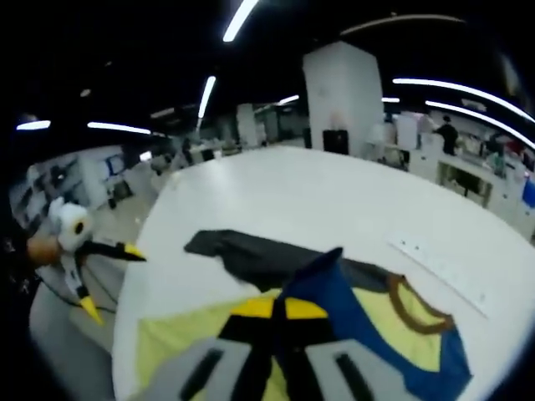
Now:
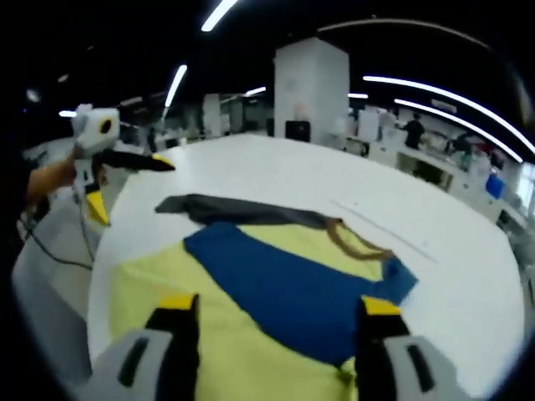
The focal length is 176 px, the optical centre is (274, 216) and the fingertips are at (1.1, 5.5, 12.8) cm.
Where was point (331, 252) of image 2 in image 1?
[393, 325]
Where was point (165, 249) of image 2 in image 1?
[197, 309]
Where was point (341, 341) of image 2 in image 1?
out of view
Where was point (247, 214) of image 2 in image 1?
[295, 269]
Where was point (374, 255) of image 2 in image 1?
[436, 325]
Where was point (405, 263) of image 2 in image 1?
[461, 330]
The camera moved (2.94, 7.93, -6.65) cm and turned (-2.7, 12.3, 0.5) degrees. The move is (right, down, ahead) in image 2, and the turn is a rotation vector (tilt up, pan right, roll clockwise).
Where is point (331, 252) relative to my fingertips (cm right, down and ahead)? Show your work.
Match in image 1: (393, 325)
Lens distortion: too large to triangulate
Estimated depth: about 26.4 cm
Right of the camera: about 9.0 cm
Down from the camera: about 5.7 cm
Offset = (right, down, depth) - fingertips = (9.0, 5.7, 26.4) - (1.1, 5.5, 12.8) = (7.9, 0.2, 13.6) cm
Is that point where the fingertips would close? no
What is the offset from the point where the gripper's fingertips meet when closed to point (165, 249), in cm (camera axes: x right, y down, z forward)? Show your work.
Match in image 1: (197, 309)
Lens distortion: too large to triangulate
Estimated depth: about 26.8 cm
Right of the camera: about -19.6 cm
Down from the camera: about 5.9 cm
Offset = (right, down, depth) - fingertips = (-19.6, 5.9, 26.8) - (1.1, 5.5, 12.8) = (-20.7, 0.4, 14.0) cm
Is that point where the fingertips would close? no
